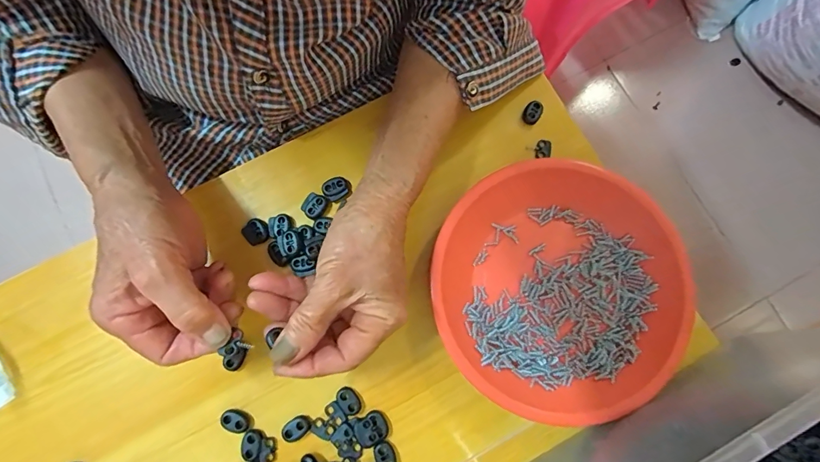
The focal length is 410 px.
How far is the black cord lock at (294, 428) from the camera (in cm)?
31.0
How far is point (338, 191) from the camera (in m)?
0.34
